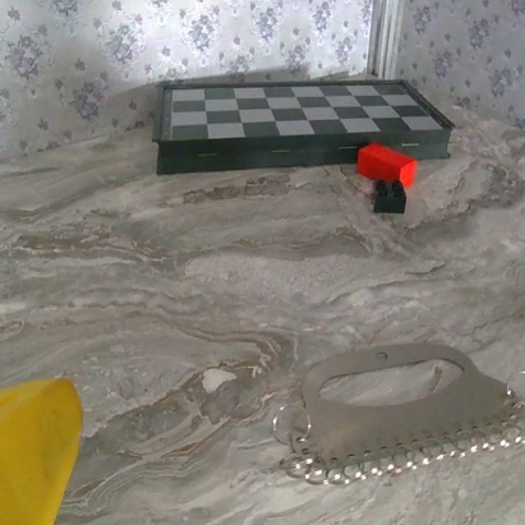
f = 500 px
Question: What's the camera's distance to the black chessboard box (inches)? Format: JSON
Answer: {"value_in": 22.3}

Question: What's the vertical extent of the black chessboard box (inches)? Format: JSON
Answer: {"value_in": 1.6}

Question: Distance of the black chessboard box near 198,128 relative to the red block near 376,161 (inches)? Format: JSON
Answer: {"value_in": 8.0}

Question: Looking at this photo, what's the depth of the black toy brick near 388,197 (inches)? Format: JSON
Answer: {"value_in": 20.0}

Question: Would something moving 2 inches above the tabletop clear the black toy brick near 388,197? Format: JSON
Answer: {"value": true}

